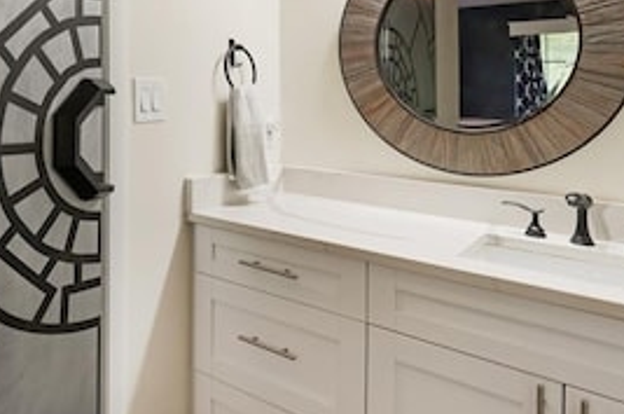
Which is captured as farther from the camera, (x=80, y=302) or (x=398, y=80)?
(x=398, y=80)

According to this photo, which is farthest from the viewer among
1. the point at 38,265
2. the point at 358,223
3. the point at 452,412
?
the point at 358,223

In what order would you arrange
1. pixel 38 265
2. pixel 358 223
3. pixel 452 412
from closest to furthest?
pixel 38 265, pixel 452 412, pixel 358 223

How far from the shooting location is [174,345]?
1793 mm

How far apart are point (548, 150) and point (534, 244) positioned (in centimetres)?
29

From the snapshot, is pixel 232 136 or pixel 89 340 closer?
pixel 89 340

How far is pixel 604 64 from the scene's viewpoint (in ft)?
5.78

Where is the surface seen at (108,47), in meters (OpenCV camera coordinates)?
(-0.53, -0.41, 1.35)

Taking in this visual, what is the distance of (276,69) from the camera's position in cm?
215

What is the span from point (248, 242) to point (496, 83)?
2.96 ft

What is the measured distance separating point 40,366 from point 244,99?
1005mm

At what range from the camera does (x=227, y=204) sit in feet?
6.30

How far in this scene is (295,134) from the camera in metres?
2.19

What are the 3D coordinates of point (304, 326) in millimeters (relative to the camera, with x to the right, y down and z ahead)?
(-46, 301, 1629)

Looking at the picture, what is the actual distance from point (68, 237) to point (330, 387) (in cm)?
78

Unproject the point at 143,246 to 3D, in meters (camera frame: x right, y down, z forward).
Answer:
(-0.49, 0.12, 1.60)

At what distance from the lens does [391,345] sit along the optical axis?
1528mm

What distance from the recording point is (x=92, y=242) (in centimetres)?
135

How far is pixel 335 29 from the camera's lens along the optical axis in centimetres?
206

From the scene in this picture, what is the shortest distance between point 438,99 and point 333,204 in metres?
0.49

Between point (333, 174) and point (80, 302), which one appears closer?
point (80, 302)

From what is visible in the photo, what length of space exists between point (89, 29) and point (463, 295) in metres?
1.05

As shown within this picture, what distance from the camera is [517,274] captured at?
140 centimetres
